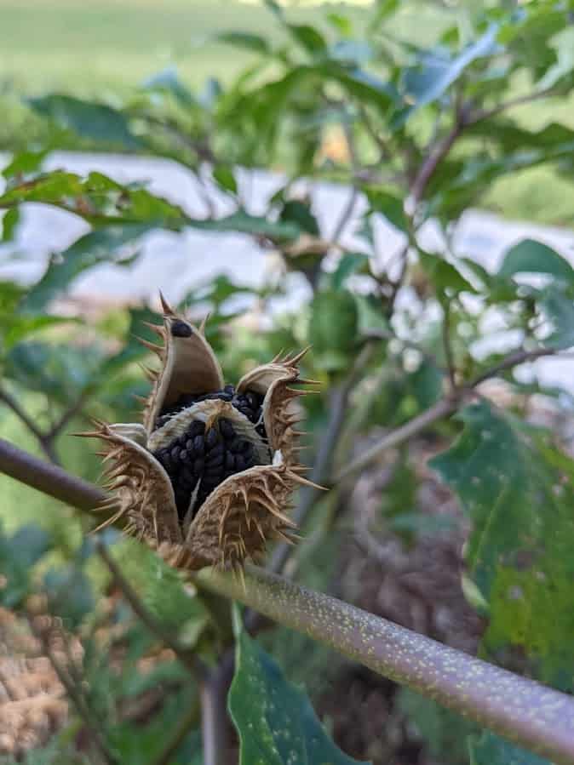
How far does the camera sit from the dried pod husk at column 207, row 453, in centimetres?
Along the camera's viewing axis, the dried pod husk at column 207, row 453 is 23.3 centimetres out.
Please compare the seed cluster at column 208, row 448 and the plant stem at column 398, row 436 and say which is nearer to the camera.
Of the seed cluster at column 208, row 448 and the plant stem at column 398, row 436, the one in front from the camera's view is the seed cluster.
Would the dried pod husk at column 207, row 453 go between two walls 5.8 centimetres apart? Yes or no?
Yes.
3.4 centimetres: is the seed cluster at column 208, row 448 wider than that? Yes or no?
No.
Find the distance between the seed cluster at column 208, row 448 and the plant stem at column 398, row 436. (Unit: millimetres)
Measured in 3D, the distance from the seed cluster at column 208, row 448 to the plant stem at column 398, row 436 is 90 millimetres.
